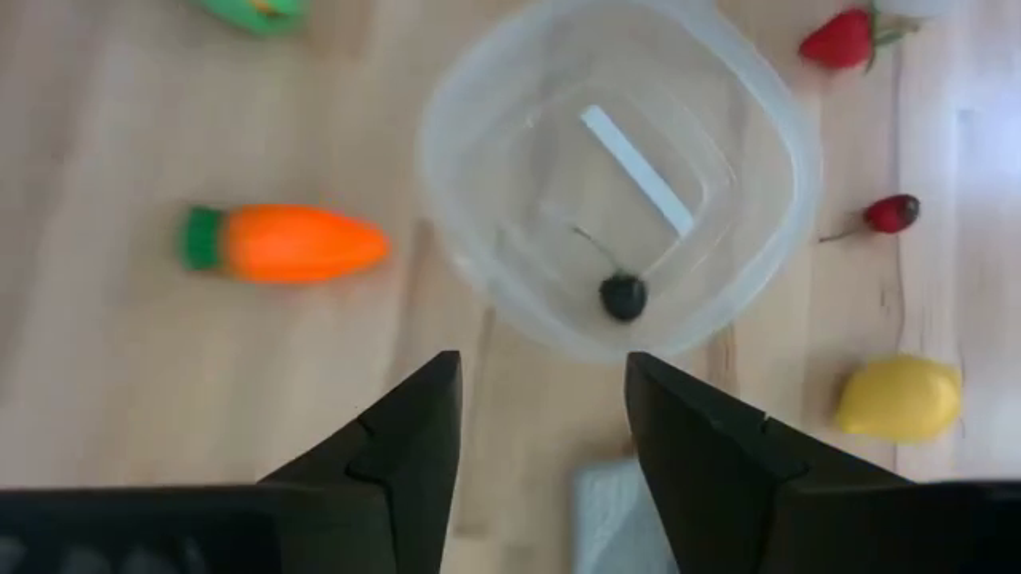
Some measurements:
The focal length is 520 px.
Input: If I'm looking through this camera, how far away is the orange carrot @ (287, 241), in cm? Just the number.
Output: 23
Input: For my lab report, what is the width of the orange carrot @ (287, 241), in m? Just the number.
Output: 0.04
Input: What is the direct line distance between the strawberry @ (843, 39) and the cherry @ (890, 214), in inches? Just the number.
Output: 4
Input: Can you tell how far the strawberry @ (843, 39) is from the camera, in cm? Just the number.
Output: 29
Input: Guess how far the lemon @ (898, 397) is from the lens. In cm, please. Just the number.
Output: 26
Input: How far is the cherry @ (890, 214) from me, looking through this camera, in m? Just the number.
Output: 0.28
